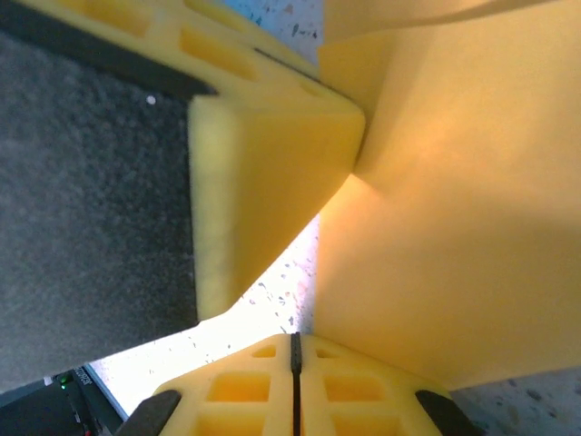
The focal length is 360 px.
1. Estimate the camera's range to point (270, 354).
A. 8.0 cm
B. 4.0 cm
A
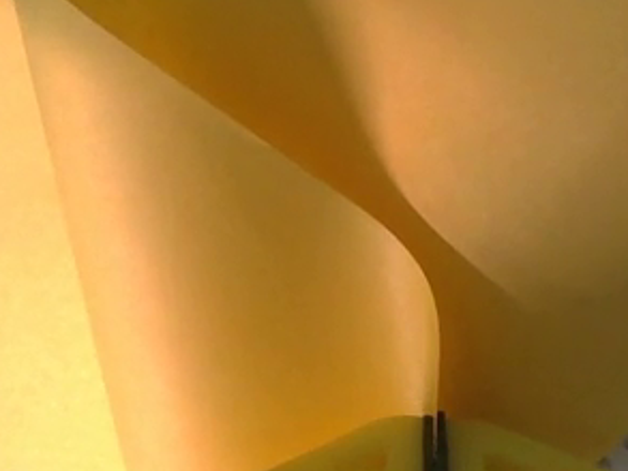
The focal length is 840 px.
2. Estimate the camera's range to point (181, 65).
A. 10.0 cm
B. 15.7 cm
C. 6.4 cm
A
